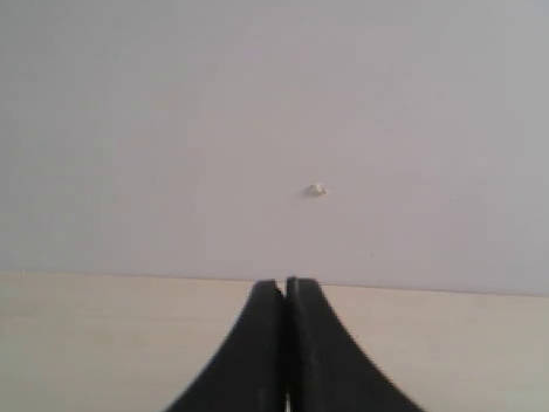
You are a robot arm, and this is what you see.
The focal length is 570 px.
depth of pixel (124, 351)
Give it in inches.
It's 22.0 inches away.
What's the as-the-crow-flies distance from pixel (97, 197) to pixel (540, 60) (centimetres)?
That's roughly 52.2 centimetres.
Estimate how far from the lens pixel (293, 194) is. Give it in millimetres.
I'd say 679 millimetres.
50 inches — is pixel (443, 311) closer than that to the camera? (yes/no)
Yes
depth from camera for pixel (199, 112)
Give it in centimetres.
Around 62.9 centimetres.
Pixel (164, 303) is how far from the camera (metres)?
That's 0.655 metres.
